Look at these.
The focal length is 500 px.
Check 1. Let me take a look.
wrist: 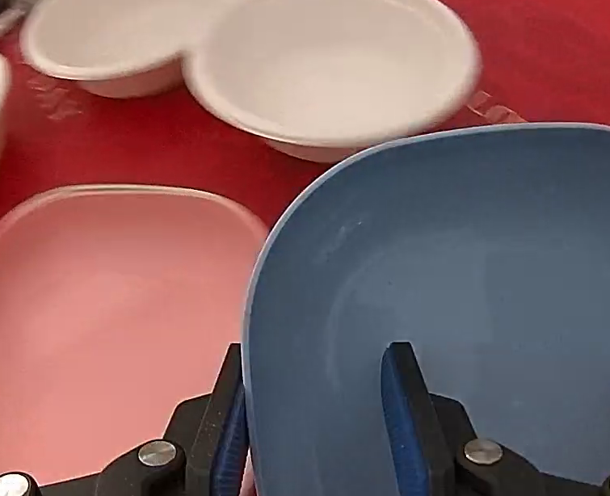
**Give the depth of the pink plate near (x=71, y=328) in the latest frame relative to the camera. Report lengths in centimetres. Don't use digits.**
Nineteen centimetres

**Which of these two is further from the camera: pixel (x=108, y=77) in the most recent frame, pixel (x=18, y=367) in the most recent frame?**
Pixel (x=108, y=77) in the most recent frame

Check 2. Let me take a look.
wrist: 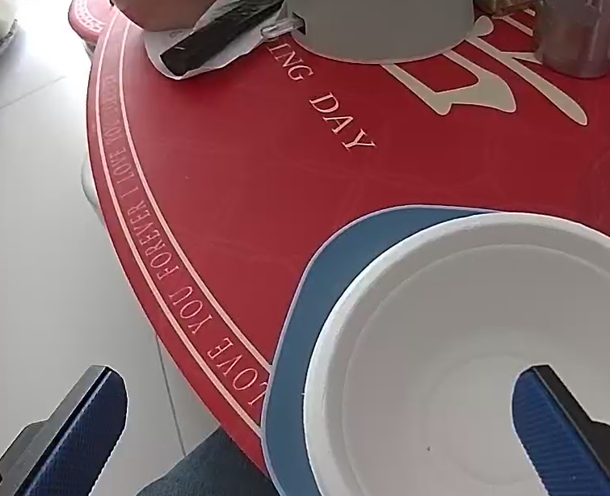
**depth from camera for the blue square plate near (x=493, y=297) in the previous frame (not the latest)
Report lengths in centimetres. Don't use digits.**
Thirteen centimetres

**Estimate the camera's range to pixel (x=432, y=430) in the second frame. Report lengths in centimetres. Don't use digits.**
Sixteen centimetres

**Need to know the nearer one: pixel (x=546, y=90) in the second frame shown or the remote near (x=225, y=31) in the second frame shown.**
Pixel (x=546, y=90) in the second frame shown

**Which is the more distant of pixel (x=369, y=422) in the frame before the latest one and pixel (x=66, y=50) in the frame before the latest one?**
Pixel (x=66, y=50) in the frame before the latest one

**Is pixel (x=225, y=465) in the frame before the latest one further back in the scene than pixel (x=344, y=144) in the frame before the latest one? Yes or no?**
No

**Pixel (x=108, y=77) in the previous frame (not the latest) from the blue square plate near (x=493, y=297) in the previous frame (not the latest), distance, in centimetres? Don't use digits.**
Twenty centimetres

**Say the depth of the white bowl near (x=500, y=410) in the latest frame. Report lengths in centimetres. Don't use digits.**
Sixteen centimetres

